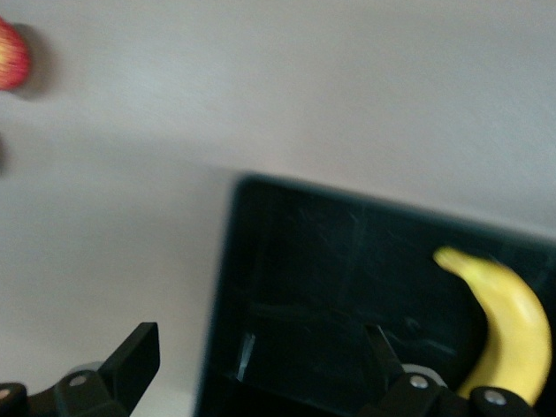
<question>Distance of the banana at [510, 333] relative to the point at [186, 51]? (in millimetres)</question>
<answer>Approximately 356 mm.</answer>
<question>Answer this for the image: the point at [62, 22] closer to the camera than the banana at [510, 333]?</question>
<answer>no</answer>
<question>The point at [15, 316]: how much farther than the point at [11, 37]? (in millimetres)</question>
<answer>Something like 94 mm.</answer>
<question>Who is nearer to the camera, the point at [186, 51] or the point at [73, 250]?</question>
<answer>I'd say the point at [186, 51].</answer>
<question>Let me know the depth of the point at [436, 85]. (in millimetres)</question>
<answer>Looks like 272 mm.</answer>
